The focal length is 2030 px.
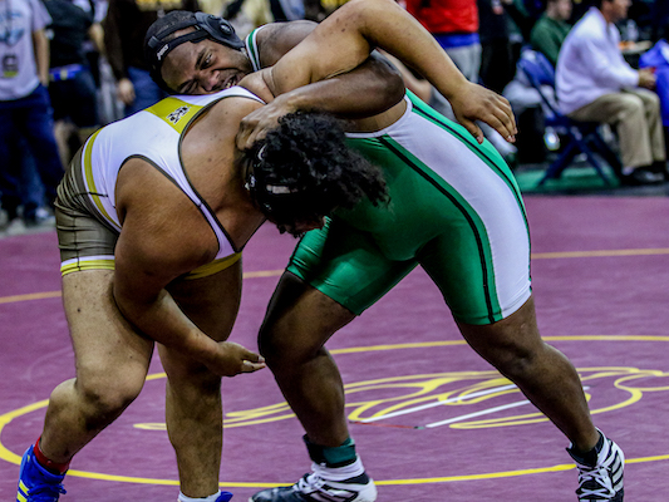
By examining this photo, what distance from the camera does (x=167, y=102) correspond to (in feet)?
16.3

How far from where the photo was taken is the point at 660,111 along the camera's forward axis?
1770 centimetres

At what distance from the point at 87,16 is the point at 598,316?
8928mm

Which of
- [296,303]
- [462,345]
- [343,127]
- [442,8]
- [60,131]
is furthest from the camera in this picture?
[60,131]

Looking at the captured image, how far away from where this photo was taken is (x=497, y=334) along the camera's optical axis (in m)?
5.29

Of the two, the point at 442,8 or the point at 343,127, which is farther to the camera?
the point at 442,8

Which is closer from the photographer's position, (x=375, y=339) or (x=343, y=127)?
(x=343, y=127)

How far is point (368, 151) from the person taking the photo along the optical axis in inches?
202

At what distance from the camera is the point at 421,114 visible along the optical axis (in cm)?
522

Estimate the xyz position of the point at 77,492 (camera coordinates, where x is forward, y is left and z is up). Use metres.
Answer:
(6.00, 0.76, -0.71)

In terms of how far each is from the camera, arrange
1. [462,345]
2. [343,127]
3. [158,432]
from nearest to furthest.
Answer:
[343,127] → [158,432] → [462,345]

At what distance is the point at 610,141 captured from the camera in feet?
73.7

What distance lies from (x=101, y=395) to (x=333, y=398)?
1.05m

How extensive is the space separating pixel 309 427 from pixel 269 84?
1285mm

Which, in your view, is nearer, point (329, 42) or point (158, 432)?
point (329, 42)

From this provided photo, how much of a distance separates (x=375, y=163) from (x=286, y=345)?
2.18 feet

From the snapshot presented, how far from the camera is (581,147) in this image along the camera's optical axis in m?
17.7

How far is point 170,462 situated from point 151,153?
199 centimetres

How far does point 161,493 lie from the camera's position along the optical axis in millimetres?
5949

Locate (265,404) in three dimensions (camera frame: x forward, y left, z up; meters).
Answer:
(7.49, 0.25, -0.57)

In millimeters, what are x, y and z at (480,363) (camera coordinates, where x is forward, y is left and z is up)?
(8200, -587, -453)

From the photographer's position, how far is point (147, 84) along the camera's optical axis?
15.6 m

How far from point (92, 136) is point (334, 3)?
430 inches
